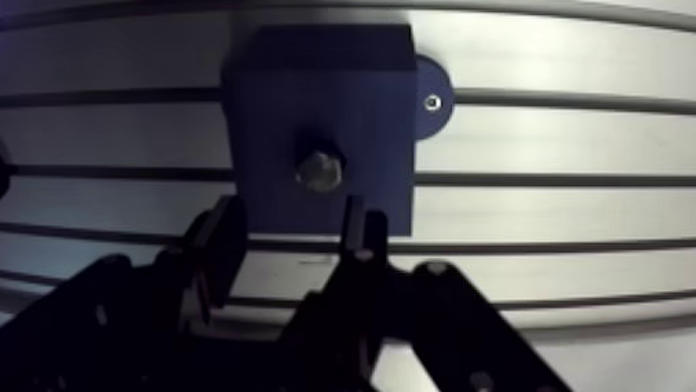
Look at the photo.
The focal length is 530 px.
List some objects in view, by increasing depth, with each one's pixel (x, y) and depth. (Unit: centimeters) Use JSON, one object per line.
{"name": "dark blue block", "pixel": [291, 91], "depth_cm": 19.4}
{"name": "metal hex bolt", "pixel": [321, 171], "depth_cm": 20.1}

